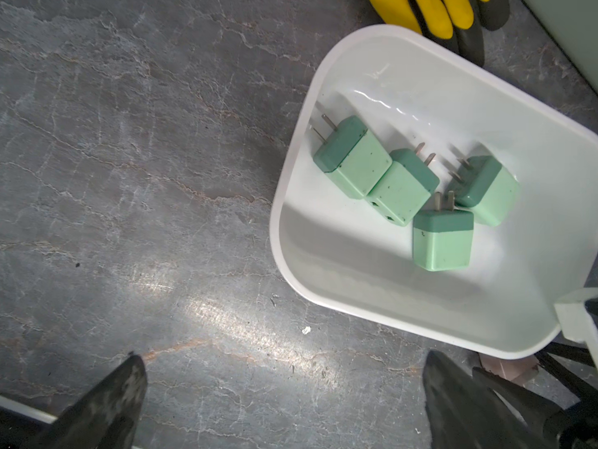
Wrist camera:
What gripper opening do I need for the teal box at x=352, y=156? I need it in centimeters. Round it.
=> Close to 5 centimeters.
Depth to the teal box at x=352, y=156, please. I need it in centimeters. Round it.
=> Looks like 20 centimeters.
